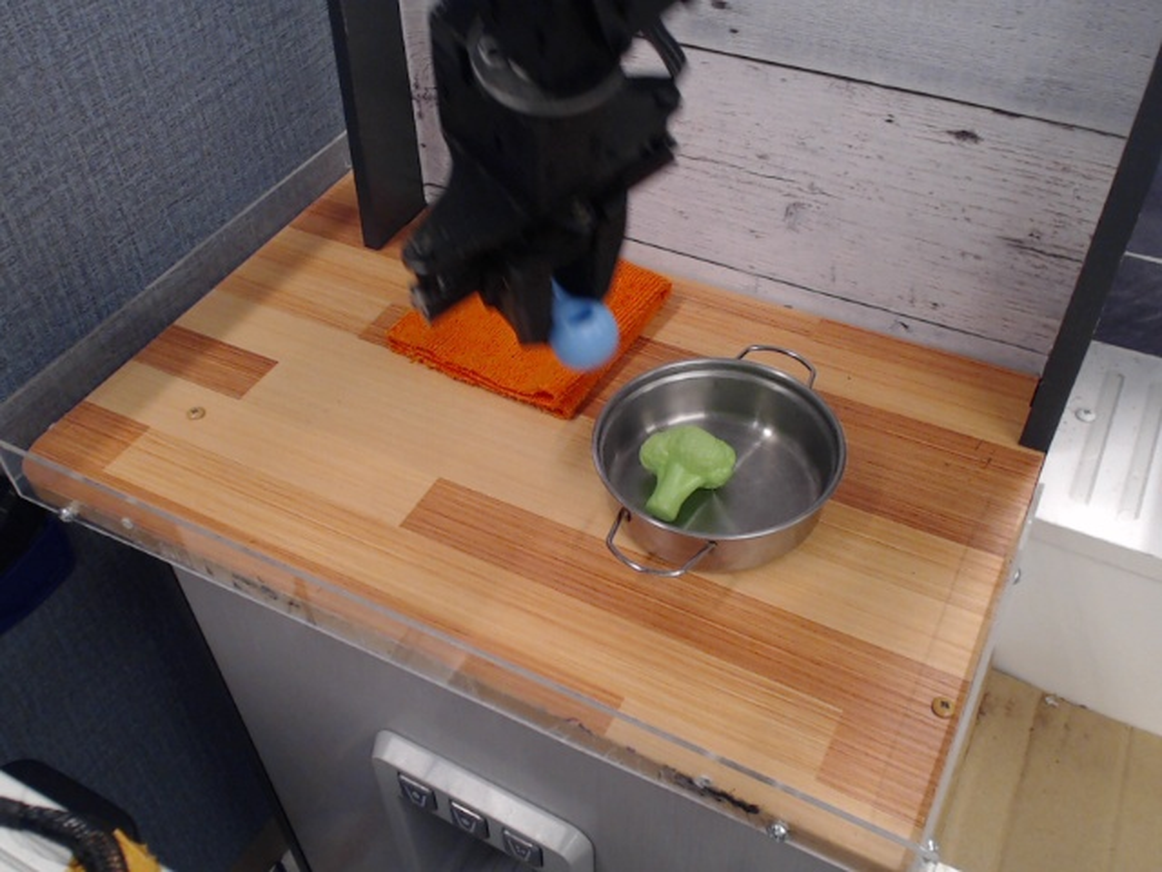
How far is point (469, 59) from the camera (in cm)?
29.2
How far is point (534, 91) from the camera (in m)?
0.28
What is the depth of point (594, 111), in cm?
30.1
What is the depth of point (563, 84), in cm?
27.6
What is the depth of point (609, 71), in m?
0.28
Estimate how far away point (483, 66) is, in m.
0.28
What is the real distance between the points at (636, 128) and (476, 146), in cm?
4.9
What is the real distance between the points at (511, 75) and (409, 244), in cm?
5.7
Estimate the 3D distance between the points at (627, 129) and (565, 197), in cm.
3.2
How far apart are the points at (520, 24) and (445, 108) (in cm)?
5.9
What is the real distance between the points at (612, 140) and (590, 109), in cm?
3.2
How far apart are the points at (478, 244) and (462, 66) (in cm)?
4.8
